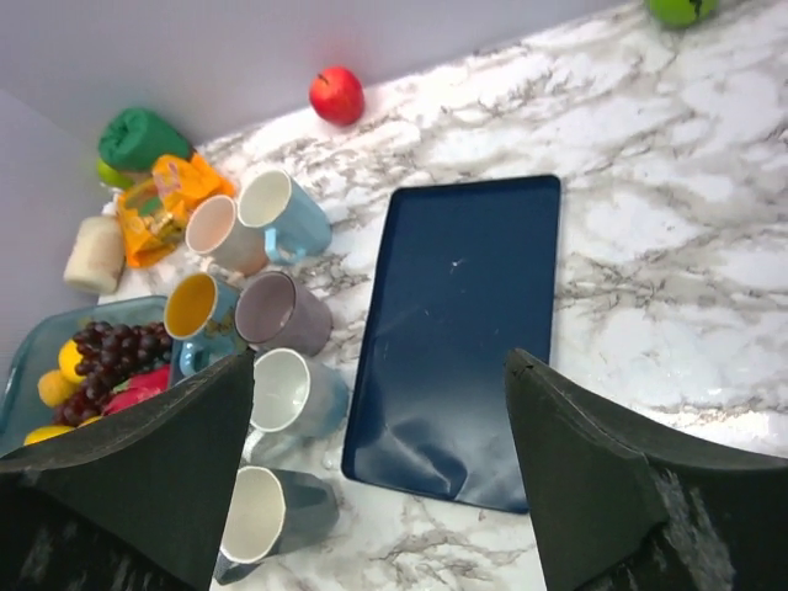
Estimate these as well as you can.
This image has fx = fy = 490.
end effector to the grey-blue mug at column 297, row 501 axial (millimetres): 63
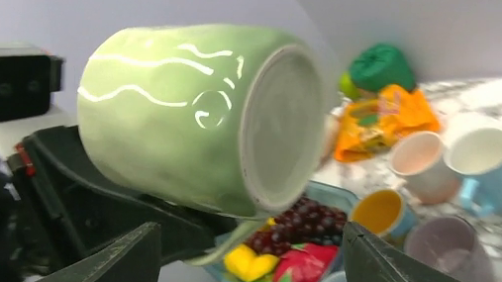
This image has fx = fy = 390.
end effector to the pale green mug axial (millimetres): 30
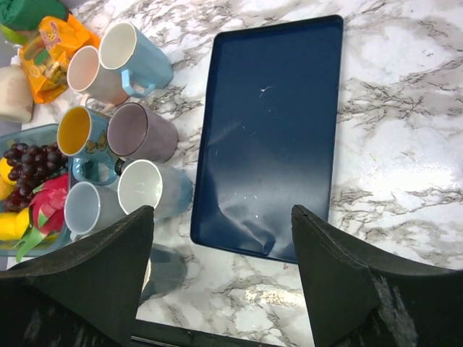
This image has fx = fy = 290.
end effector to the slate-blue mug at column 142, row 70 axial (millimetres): 353
